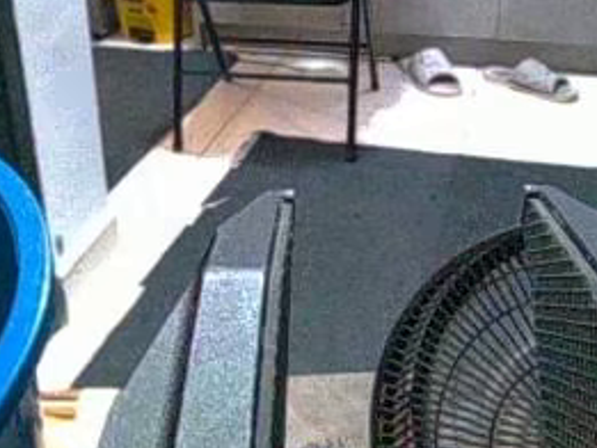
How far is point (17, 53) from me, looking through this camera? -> 1240 mm
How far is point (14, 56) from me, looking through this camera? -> 1236 mm
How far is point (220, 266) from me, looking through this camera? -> 90 mm
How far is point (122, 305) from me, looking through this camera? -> 1481 mm
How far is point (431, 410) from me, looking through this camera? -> 640 mm
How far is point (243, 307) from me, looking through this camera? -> 85 mm
